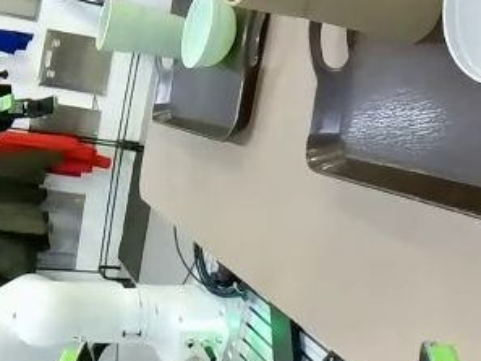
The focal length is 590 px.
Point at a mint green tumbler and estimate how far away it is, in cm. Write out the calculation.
Location: (133, 28)
Endpoints: (138, 53), (143, 4)
Apparent size = √((143 − 138)² + (53 − 4)²) = 49 px
Physical size ≈ 7.6 cm
Distance = focal length × physical size ÷ apparent size = 590 × 7.6 ÷ 49 = 91.5 cm
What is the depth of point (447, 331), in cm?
40.1
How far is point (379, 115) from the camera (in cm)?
49.6
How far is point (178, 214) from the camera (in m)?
0.95
